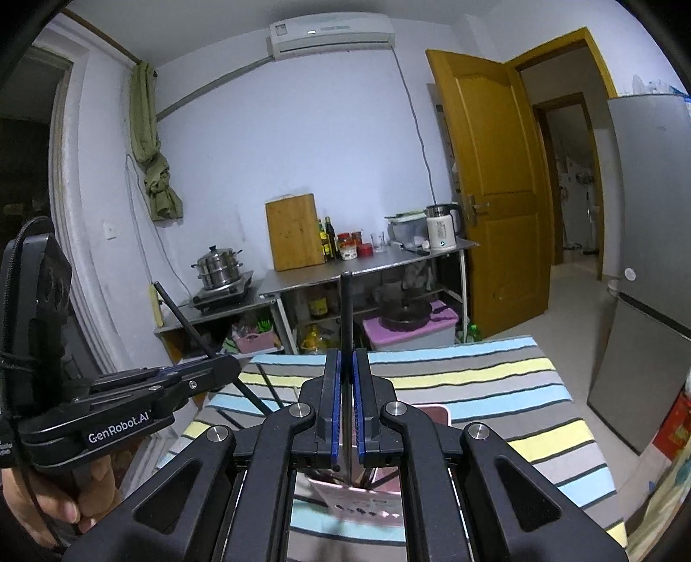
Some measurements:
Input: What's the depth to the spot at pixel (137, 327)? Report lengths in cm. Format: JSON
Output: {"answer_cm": 104.5}
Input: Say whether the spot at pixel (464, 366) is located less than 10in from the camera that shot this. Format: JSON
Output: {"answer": false}
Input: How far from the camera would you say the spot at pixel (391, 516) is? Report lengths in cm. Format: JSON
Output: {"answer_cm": 21.9}
